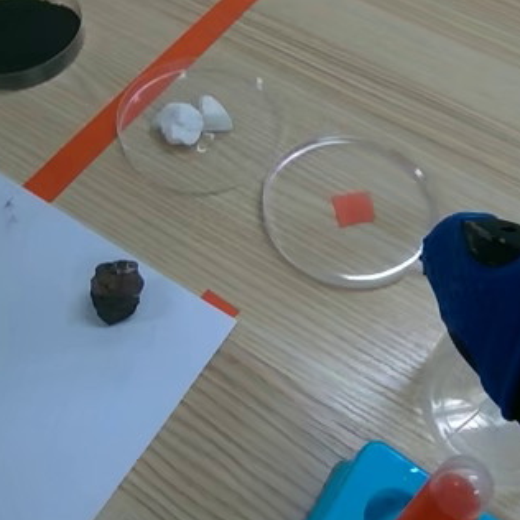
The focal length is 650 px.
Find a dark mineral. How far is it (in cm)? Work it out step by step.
Location: (116, 280)
Opposite edges: (117, 260), (117, 321)
Span in the image = 321 - 260 = 61 px
Physical span ≈ 2.8 cm
Depth = focal length · physical span / span in the image = 650 · 2.8 / 61 = 29.8 cm
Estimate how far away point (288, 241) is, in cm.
32.2
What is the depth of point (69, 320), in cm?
29.8
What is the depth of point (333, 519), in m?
0.241
